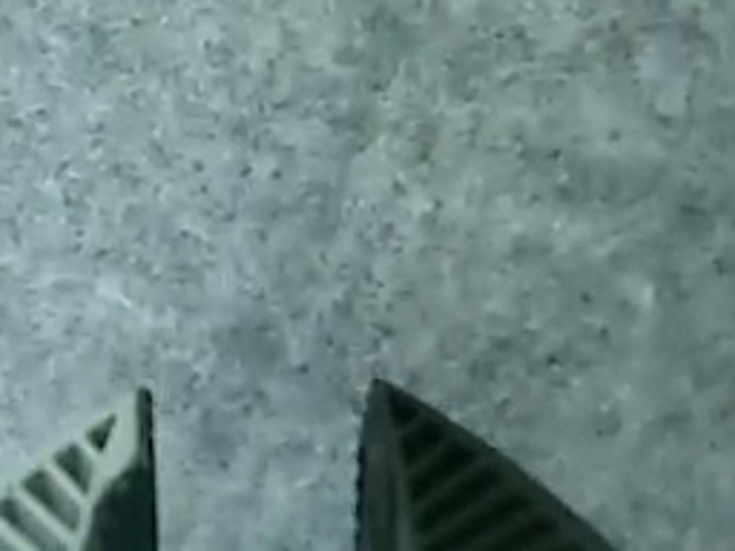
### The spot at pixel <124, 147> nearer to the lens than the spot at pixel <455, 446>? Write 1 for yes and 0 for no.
0

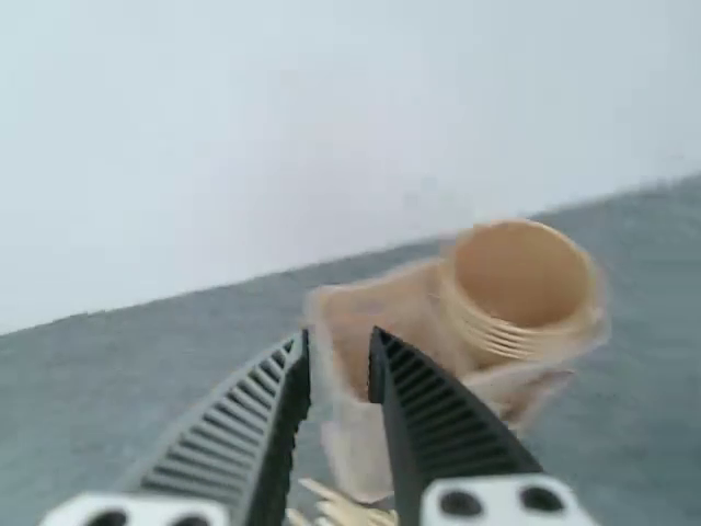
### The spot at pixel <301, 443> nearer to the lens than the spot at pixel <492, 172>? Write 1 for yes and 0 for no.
1

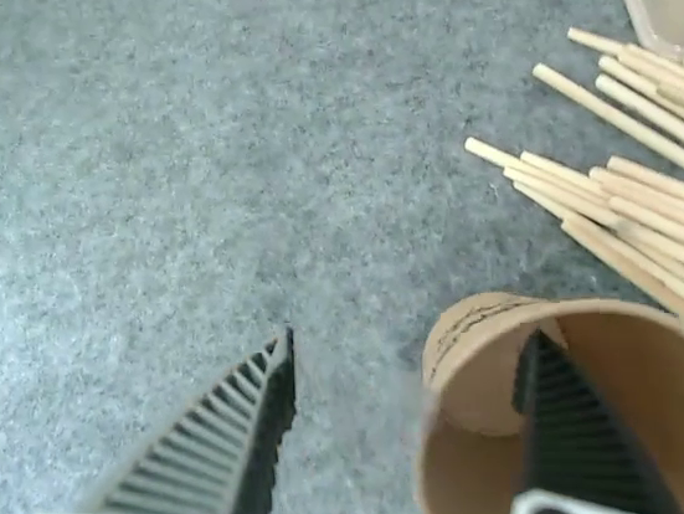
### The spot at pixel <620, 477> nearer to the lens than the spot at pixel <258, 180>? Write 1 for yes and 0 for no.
1

